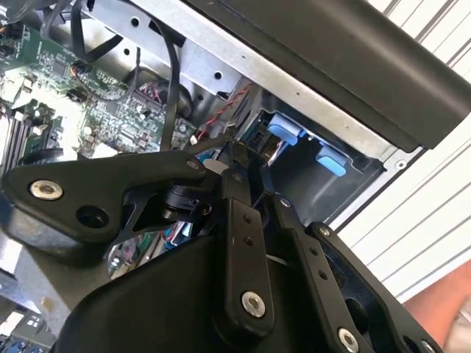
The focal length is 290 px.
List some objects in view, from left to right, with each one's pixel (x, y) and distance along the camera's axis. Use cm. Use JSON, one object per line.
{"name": "green circuit board", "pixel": [32, 67], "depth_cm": 28.0}
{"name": "black flat cable", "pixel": [76, 29], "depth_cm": 18.9}
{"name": "black flat cable", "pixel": [172, 101], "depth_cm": 20.2}
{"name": "blue plastic clip", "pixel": [279, 126], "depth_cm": 14.3}
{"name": "blue plastic clip", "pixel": [330, 159], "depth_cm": 14.7}

